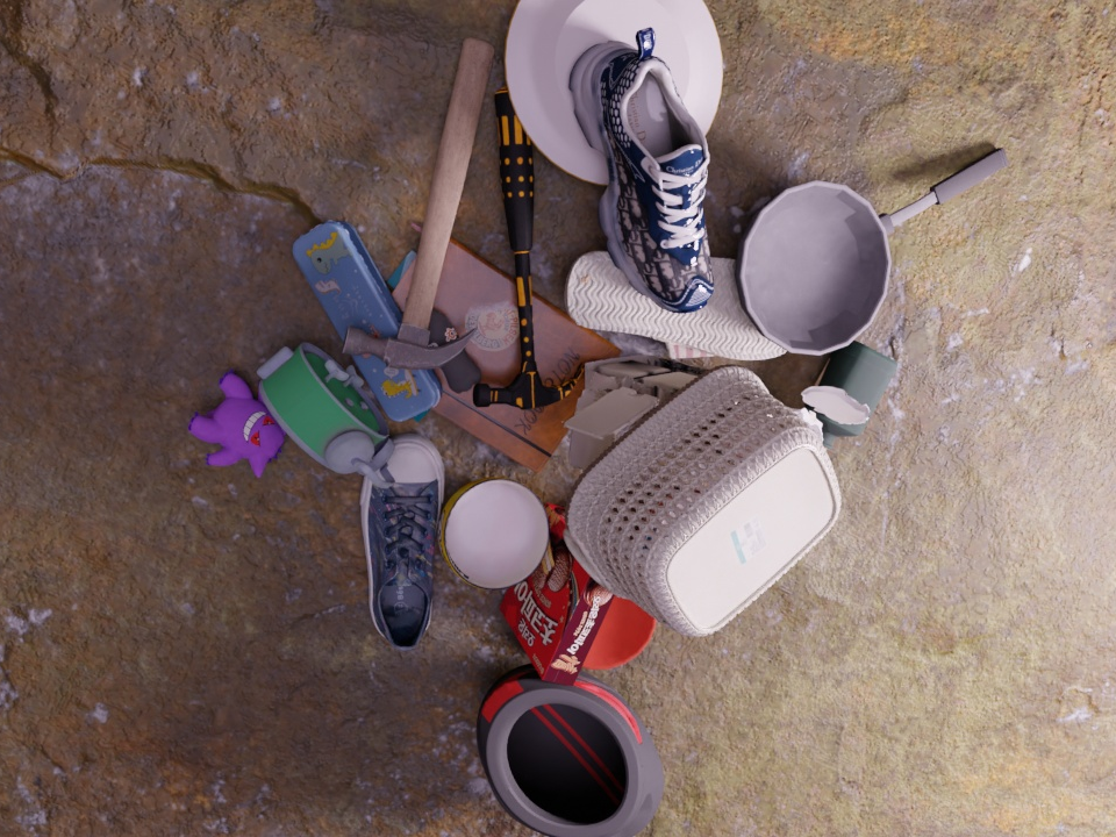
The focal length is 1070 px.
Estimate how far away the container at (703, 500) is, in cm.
98.9
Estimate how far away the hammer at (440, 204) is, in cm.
104.1
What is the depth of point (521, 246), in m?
1.06
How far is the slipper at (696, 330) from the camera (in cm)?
112.2
